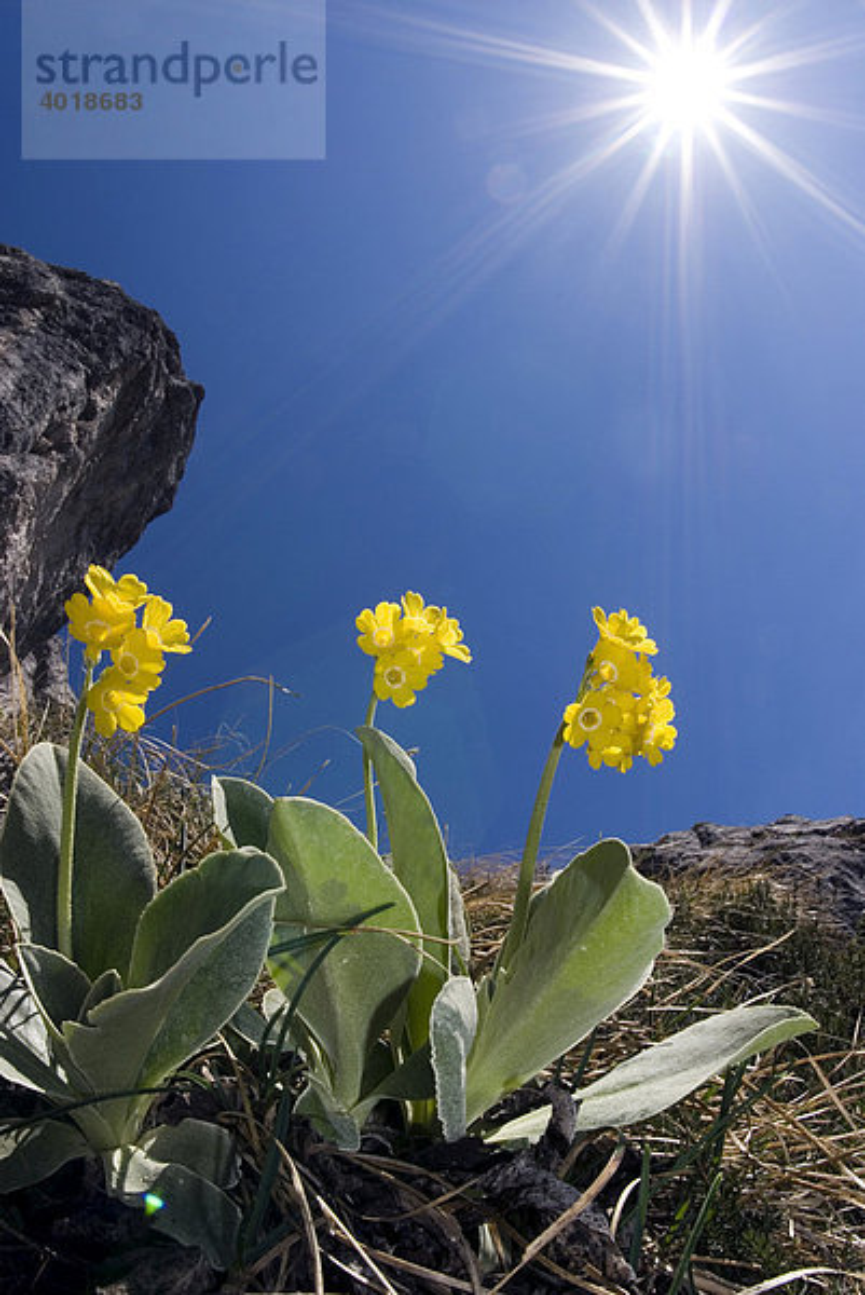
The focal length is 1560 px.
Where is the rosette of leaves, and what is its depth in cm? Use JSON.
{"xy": [430, 987], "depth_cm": 42.2}
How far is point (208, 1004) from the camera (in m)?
0.37
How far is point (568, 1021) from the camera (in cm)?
40.5
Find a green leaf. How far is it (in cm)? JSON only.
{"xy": [415, 868], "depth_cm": 43.7}
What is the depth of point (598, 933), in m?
0.40
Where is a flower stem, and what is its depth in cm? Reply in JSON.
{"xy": [536, 840], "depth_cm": 40.5}
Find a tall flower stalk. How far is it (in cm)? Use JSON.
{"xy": [605, 732], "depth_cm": 40.7}
